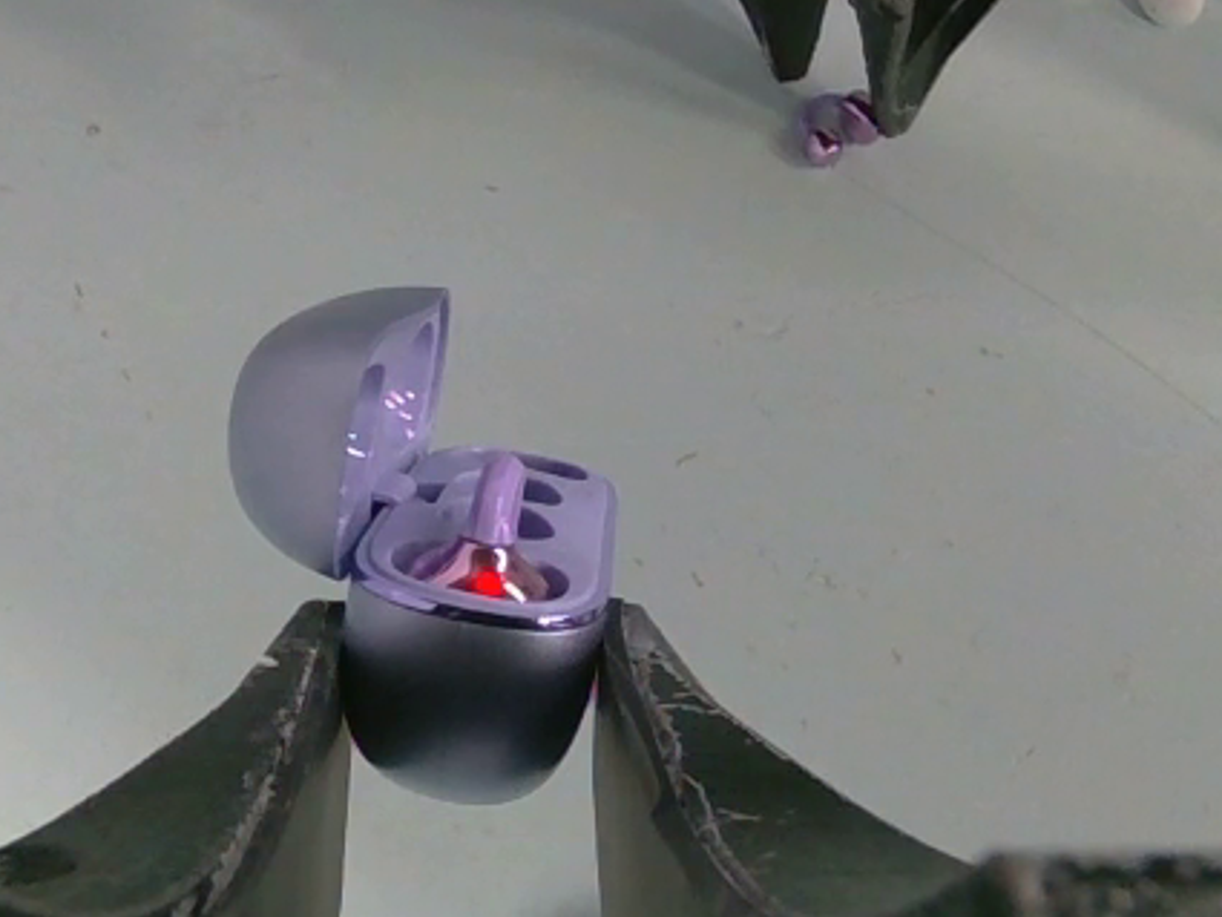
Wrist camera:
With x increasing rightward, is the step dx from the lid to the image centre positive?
Yes.
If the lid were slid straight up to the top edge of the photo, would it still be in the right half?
No.
